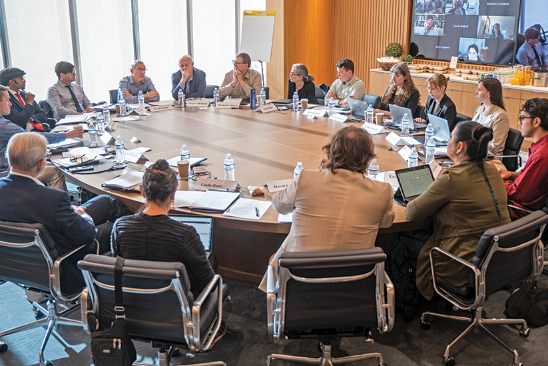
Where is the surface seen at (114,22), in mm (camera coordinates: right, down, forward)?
(-2570, -2594, 8226)

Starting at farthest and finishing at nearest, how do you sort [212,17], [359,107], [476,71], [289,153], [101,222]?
[212,17]
[476,71]
[359,107]
[289,153]
[101,222]

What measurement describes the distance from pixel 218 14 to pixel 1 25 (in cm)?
375

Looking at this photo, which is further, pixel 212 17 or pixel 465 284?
pixel 212 17

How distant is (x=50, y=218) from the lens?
9.01 feet

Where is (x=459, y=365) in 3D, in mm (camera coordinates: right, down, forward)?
(1070, 1049, 2932)

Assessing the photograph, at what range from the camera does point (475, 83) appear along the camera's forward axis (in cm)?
741

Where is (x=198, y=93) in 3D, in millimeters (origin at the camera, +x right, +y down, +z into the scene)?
(-1064, -1254, 7137)

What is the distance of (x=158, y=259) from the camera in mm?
2400

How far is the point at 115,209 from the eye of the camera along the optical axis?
3.70m

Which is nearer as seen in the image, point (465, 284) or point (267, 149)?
point (465, 284)

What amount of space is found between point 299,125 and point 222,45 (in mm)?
4782

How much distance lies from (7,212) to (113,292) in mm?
907

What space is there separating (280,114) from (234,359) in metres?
3.80

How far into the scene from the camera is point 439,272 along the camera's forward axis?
9.54 feet

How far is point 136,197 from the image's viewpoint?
3.40 metres

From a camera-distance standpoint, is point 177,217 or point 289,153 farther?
point 289,153

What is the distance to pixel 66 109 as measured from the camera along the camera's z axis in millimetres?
6053

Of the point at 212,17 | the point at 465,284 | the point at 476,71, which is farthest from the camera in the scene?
the point at 212,17

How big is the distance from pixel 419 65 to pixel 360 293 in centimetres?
690

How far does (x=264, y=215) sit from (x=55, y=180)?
2442mm

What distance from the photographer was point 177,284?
219 cm

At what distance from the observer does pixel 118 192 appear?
3.52 m
